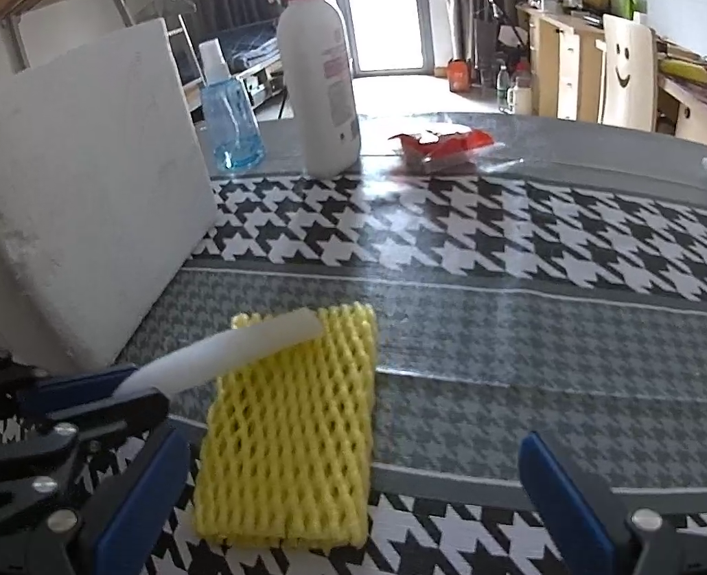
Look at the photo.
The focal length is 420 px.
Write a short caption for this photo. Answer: A gripper holds a white stick over a yellow foam net on a patterned tabletop.
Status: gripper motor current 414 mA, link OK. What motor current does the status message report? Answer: 414 mA
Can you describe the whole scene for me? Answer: A gripper with dark blue pads reaches over a table covered in a black, white and grey houndstooth pattern, with a yellow mesh piece lying on it. A white block, a blue spray bottle, a tall white bottle and a red packet are further back. Behind the table is a room with desks, a bright doorway and a chair with a smiley face cut into its back.
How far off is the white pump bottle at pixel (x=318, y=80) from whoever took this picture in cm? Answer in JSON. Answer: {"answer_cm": 28.2}
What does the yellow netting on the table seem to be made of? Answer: It seems to be made of soft plastic foam.
